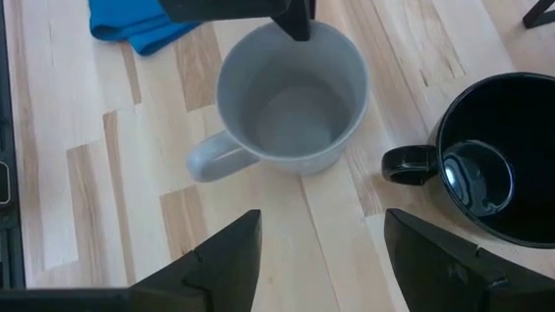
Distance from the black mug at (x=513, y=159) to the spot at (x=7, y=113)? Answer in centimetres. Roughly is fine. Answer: approx. 50 cm
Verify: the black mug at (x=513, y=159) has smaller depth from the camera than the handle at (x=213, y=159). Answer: no
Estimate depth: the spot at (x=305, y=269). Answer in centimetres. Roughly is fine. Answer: approx. 27 cm
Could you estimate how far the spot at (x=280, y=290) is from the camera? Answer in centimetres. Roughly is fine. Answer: approx. 27 cm
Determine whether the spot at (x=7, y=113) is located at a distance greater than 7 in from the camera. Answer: yes
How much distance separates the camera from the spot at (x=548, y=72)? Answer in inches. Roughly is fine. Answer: approx. 11 in
